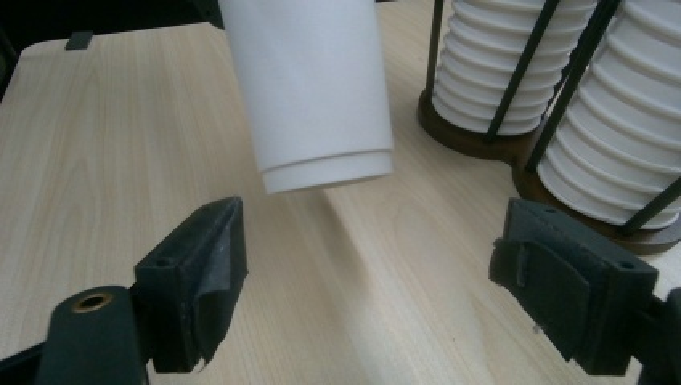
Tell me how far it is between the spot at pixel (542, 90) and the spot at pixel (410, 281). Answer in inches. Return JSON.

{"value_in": 6.3}

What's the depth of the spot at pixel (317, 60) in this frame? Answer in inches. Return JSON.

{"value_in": 5.0}

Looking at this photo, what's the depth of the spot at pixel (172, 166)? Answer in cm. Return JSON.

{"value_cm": 24.7}

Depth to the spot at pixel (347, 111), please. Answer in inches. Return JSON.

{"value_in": 5.2}

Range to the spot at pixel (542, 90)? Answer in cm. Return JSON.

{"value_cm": 23.6}

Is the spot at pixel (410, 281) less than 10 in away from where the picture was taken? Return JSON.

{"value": true}

